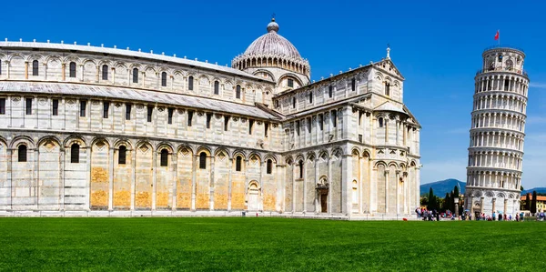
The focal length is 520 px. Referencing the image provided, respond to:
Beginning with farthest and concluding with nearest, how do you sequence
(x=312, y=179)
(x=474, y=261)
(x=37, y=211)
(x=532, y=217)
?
(x=532, y=217) → (x=312, y=179) → (x=37, y=211) → (x=474, y=261)

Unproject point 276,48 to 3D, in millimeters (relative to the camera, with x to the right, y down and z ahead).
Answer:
(417, -11440, 67562)

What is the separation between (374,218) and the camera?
45.8 metres

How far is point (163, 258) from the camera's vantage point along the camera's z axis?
13.9 meters

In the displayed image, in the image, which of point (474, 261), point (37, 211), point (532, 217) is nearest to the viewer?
point (474, 261)

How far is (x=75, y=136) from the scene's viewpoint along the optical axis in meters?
45.2

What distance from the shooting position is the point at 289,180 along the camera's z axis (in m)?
54.4

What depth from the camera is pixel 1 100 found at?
44.4 meters

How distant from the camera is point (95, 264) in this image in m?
12.9

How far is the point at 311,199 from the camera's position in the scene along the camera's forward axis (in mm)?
50969

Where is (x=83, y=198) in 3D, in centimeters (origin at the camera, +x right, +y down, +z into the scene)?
(-1655, 548, 4500)

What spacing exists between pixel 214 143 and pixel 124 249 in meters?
35.4

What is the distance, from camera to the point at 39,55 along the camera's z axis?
167 feet

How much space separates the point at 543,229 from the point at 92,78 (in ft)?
138

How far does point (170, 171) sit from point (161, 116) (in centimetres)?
524

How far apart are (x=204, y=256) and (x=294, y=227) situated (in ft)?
45.1

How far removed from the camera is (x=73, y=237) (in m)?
19.5

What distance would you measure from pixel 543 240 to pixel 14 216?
37.4 metres

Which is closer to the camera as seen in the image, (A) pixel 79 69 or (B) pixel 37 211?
(B) pixel 37 211

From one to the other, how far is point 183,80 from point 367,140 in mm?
21088

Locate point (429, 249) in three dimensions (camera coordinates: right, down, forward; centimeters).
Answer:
(506, 367, 1664)

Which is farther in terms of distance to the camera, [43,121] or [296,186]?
[296,186]
